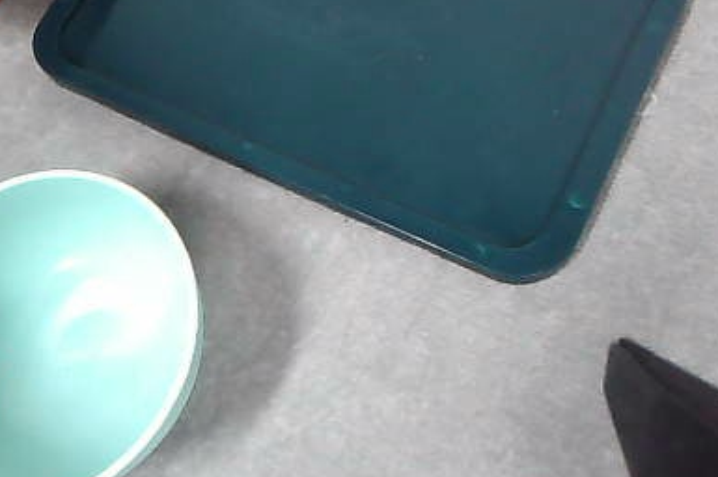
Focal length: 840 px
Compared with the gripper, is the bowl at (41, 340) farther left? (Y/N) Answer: Y.
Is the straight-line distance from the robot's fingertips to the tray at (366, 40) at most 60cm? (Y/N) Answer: Y.
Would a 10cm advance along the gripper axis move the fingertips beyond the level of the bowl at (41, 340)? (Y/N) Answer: N.
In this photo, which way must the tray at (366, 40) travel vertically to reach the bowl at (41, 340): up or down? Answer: down
